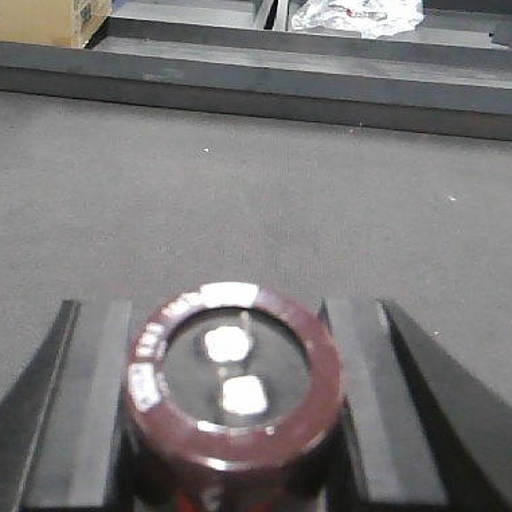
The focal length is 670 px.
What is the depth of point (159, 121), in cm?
93.1
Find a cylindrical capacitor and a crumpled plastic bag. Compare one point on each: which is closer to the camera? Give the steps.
Cylindrical capacitor: pixel (234, 383), depth ≈ 8.6 cm
Crumpled plastic bag: pixel (355, 6), depth ≈ 165.3 cm
Compare the depths: 8.6 < 165.3
Closer: cylindrical capacitor
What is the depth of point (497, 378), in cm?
55.1
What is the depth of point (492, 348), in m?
0.581
